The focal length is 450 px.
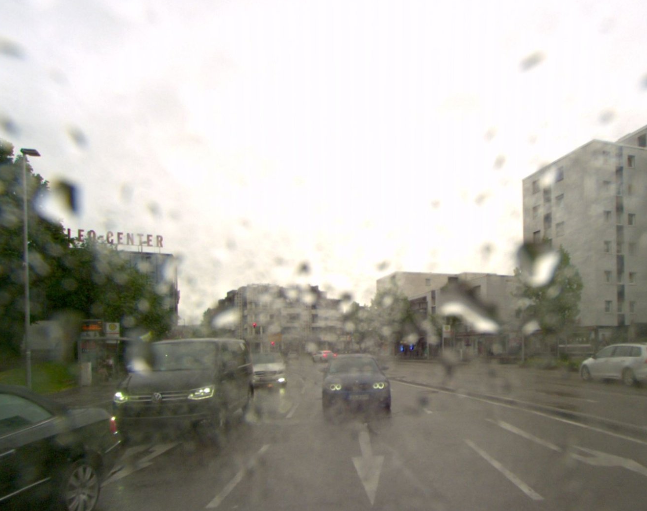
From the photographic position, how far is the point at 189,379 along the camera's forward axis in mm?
8394

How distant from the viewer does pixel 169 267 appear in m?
49.1

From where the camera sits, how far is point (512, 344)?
46.6 meters

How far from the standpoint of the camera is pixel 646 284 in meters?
39.6

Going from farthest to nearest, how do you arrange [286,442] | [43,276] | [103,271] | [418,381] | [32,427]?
[103,271] → [43,276] → [418,381] → [286,442] → [32,427]

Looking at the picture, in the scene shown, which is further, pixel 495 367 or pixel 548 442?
pixel 495 367

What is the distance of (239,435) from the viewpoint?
28.9 ft

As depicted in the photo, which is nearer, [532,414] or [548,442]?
[548,442]

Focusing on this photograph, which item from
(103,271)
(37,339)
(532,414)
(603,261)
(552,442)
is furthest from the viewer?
(37,339)

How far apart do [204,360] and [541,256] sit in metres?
28.0

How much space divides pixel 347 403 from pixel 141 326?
27177mm

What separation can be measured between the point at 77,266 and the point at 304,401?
93.4ft

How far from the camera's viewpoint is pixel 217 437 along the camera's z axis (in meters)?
8.11

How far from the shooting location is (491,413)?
9542 mm

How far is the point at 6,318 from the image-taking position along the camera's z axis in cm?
3292

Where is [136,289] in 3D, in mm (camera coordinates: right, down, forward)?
(-13241, 2809, 34333)

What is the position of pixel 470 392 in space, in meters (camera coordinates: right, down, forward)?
(5.10, 4.65, 14.21)

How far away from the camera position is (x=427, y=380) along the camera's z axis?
65.5 ft

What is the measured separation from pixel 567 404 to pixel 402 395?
5.67 m

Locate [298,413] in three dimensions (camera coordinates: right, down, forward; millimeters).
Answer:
(-618, 4161, 11314)

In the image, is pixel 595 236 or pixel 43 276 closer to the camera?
pixel 43 276

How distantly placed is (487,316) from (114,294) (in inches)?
1385

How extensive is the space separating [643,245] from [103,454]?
159 feet
